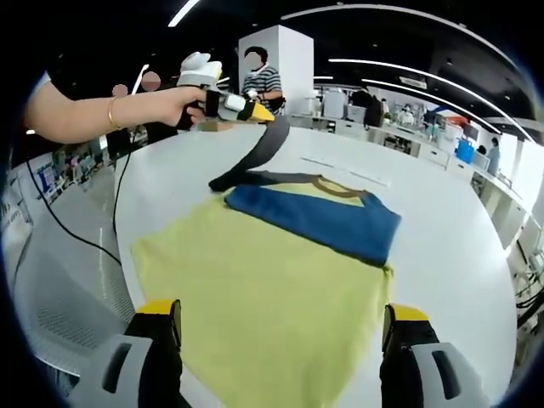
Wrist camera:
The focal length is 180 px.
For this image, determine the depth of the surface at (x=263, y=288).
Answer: It's about 20.0 cm away.
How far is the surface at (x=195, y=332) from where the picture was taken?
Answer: Close to 14.8 cm.
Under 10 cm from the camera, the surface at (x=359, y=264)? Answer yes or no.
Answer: No
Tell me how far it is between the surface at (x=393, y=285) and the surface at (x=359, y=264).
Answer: ~5.6 cm
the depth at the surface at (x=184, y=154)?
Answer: 71.9 cm or so.
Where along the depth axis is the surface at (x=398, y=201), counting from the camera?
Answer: The camera is 35.8 cm from the surface at (x=398, y=201).
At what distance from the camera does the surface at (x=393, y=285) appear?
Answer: Somewhere near 18.9 cm.
